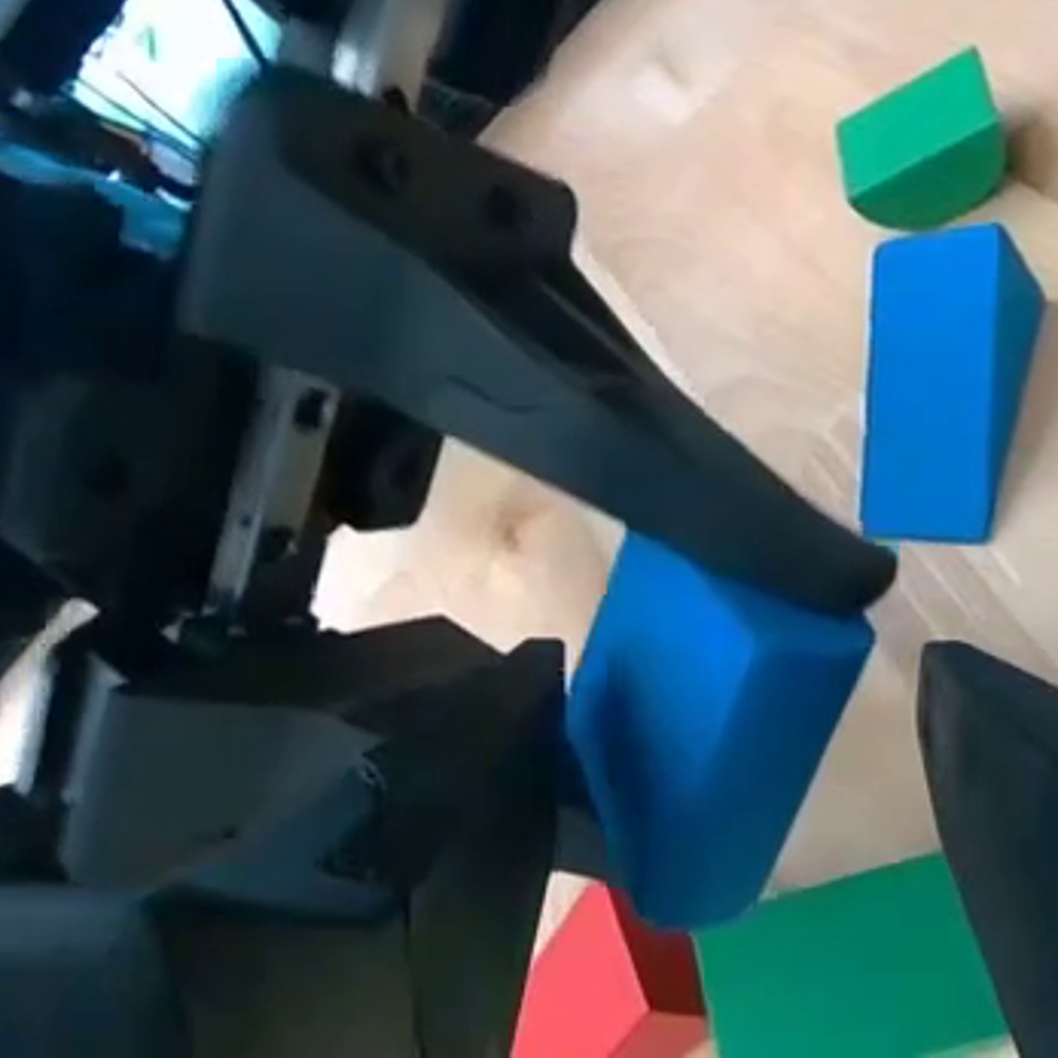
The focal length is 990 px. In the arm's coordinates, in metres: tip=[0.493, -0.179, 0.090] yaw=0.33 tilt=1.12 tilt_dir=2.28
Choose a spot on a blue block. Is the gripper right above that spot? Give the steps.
Blue block: at (711, 736)
Where the gripper would land: (754, 691)
Offset right in the image ~ 0.002 m
Offset up in the image ~ -0.010 m
Image right, in the arm's axes = (cos(yaw), sin(yaw)) = (cos(0.33), sin(0.33)) = (0.946, 0.324)
Image up, in the arm's axes = (-sin(yaw), cos(yaw)) = (-0.324, 0.946)
Move = offset right * image right + offset up * image up = 0.002 * (0.946, 0.324) + (-0.010) * (-0.324, 0.946) = (0.005, -0.009) m
New position = tip + move = (0.493, -0.179) + (0.005, -0.009) = (0.498, -0.188) m
Length of the move = sqrt(0.005**2 + (-0.009)**2) = 0.010 m
Lined up (within 0.02 m)? 0.010 < 0.02, so yes
